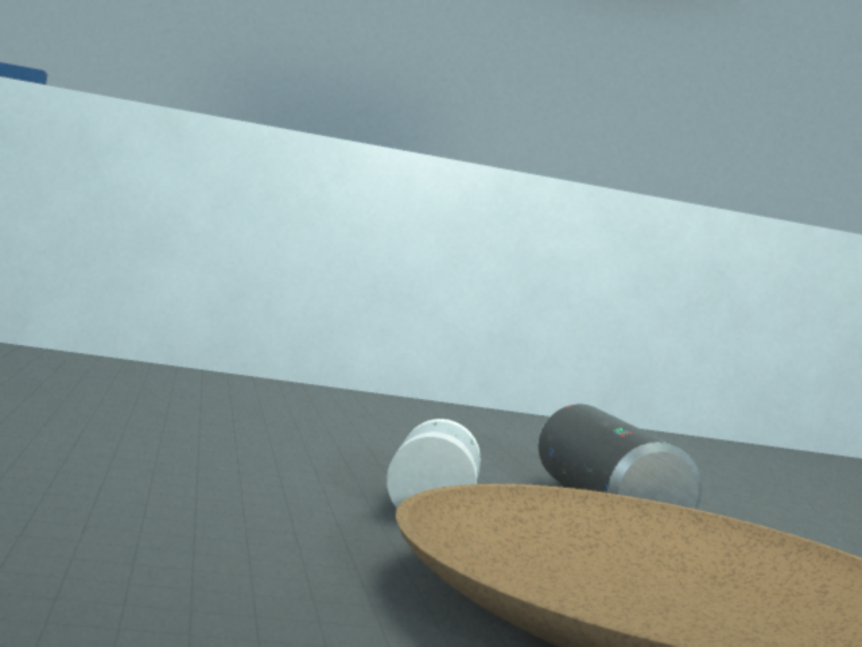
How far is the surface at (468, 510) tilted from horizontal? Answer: 38°
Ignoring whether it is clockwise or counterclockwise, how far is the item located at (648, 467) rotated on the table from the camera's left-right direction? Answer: 78°
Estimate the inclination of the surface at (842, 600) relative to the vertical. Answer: 62°
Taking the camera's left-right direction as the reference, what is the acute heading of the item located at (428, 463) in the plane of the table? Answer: 85°
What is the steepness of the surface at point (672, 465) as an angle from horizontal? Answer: 90°
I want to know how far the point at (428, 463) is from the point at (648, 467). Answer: 5 inches
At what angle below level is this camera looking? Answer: 3°
